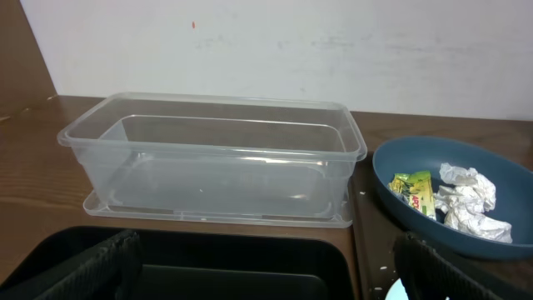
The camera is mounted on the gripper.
If the gripper swept sideways toward the white tissue located at <467, 200>, which of its sides, right or left, would the gripper reach last, as seen from the camera?

right

For someone facing the lens head-on, which arm, left or right, would have to reach across their body to touch the white tissue located at <467, 200>?

right

